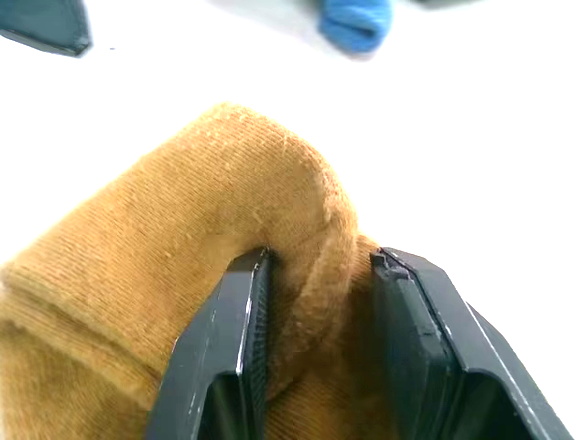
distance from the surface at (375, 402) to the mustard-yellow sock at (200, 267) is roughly 0.050 metres
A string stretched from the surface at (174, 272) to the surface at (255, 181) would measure 0.030 metres.
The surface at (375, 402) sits 0.078 metres from the camera.
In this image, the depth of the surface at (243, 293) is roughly 0.066 metres.
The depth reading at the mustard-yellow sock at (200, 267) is 0.089 metres.
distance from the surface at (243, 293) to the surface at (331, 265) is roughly 0.022 metres
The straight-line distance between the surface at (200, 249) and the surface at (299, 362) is 0.036 metres.
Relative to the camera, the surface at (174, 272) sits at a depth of 0.086 metres.
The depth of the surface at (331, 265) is 0.079 metres.
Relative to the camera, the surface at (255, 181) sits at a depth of 0.092 metres.
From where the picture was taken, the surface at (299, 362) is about 0.077 metres away.
